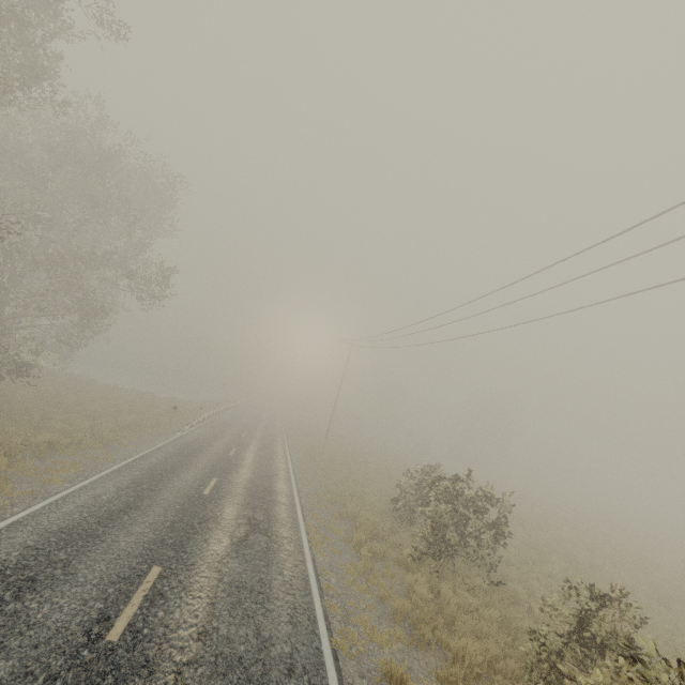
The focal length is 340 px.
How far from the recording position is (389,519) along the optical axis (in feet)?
51.6

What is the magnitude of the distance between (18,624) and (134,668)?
6.37ft

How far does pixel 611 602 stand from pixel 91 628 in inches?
404

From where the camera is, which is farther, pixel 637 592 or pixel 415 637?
pixel 637 592

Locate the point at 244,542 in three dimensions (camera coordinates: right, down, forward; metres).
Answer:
(-2.77, 5.64, 9.68)

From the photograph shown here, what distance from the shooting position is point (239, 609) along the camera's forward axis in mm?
6820

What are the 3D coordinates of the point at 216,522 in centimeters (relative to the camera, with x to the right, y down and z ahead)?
(-382, 547, 1039)

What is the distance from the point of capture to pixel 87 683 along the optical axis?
4.52 metres

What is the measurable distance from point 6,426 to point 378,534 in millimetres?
15874

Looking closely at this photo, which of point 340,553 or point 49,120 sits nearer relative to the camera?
point 340,553

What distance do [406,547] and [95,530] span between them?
33.2 ft

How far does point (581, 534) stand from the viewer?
23766 millimetres

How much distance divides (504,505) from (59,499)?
532 inches

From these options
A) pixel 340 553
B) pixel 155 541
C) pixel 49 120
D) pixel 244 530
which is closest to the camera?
pixel 155 541

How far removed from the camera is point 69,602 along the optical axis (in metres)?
5.82

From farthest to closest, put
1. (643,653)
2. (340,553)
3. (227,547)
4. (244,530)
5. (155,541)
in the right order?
(340,553)
(244,530)
(227,547)
(155,541)
(643,653)

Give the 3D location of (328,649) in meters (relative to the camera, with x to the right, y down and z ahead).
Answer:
(-0.28, 5.84, 6.52)

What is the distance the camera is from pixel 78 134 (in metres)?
18.0

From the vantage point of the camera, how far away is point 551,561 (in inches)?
625

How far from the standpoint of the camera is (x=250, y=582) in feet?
25.7
